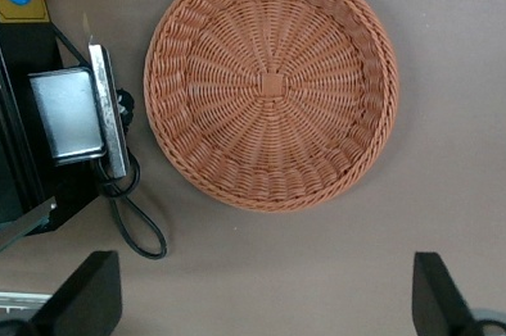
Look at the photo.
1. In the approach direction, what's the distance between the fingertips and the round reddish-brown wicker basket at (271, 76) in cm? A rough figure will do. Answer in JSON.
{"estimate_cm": 45}
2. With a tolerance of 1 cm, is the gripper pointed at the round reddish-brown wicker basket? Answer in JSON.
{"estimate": false}
